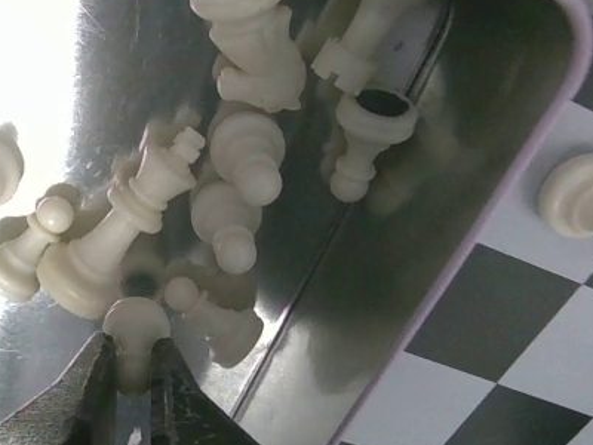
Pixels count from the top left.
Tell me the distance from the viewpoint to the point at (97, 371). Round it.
Somewhere near 11 centimetres.
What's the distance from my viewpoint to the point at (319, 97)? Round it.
Around 14 centimetres.
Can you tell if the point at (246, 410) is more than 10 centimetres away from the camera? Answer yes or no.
yes
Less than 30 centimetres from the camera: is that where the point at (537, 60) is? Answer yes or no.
yes
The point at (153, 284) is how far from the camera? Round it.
Roughly 15 centimetres from the viewpoint.
